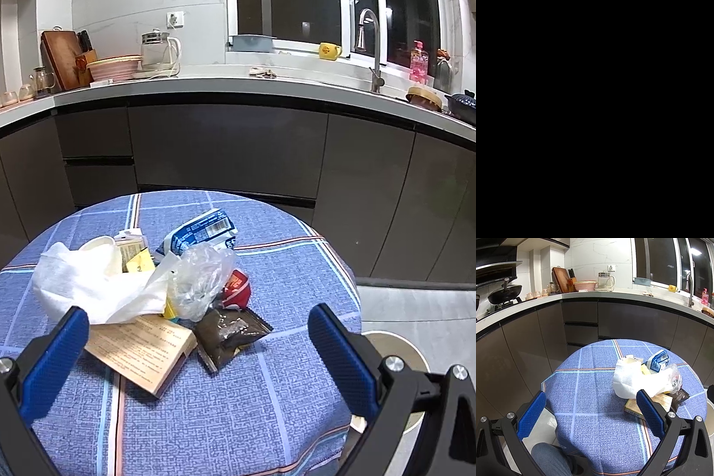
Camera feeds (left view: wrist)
[request] Estimate depth: the round table seen at (287, 281). I need it in inches.
[reply] 14.8
[request] Please compare the surface at (224, 218) and the red scrap seen at (238, 289) and say which is nearer to the camera.
[reply] red scrap seen at (238, 289)
[request] Could you estimate how far the surface at (173, 248) is from the camera? I need it in inches.
[reply] 13.5
[request] Judge whether the surface at (303, 374) lies more than 6 inches away from the camera.
[reply] Yes
[request] Give the depth of the surface at (130, 74) relative to the camera. I need it in inches.
[reply] 42.1
[request] For the surface at (72, 317) and the surface at (199, 30), whose distance to the camera is larger?
[reply] surface at (199, 30)
[request] how far away is the surface at (78, 224) from the camera in this shot
I need it in inches.
[reply] 18.2
